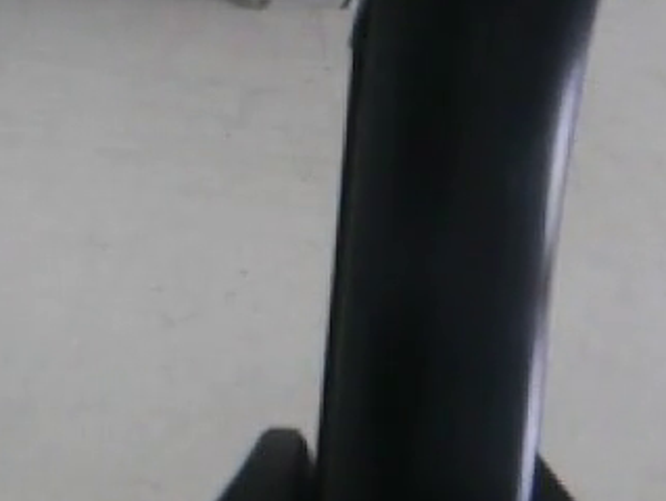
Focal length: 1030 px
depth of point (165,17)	15.4 centimeters
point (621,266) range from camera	15.8 centimeters
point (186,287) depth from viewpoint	15.8 centimeters
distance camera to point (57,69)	15.5 centimeters
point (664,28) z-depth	15.5 centimeters
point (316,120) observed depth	15.6 centimeters
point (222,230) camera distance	15.7 centimeters
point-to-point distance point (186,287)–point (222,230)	1.0 centimeters
